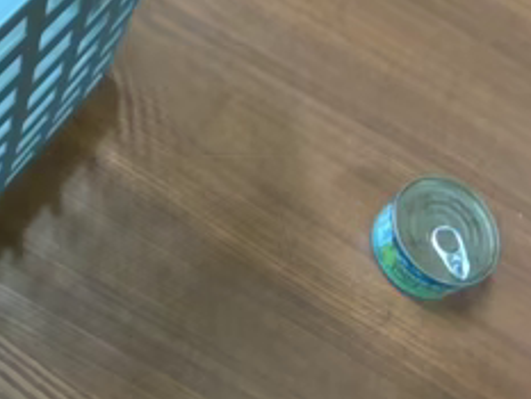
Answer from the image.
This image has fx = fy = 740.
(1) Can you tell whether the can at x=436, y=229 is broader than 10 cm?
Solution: no
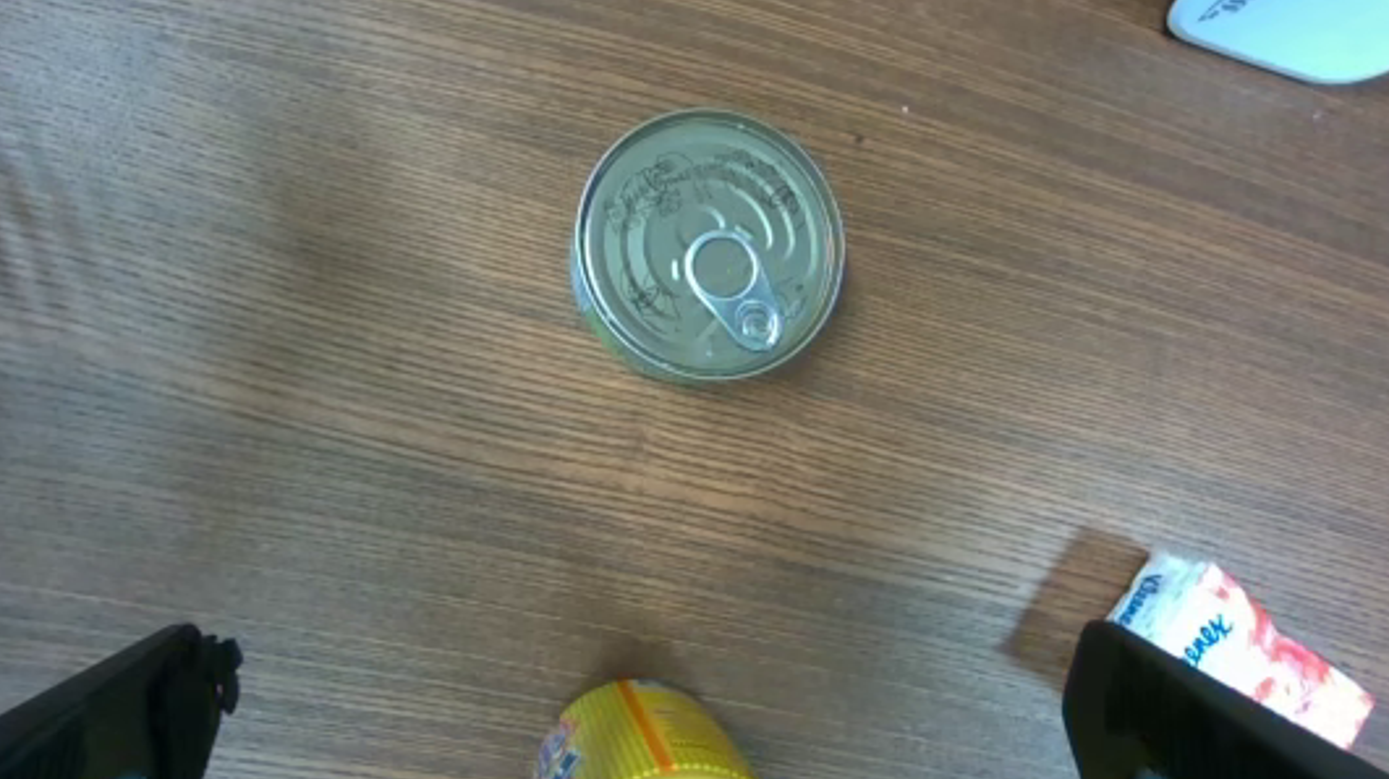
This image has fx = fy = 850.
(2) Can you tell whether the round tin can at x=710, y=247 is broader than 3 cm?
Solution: yes
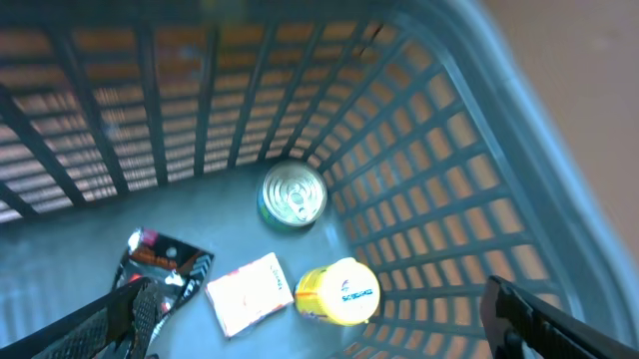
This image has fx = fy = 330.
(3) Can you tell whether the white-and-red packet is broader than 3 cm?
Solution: yes
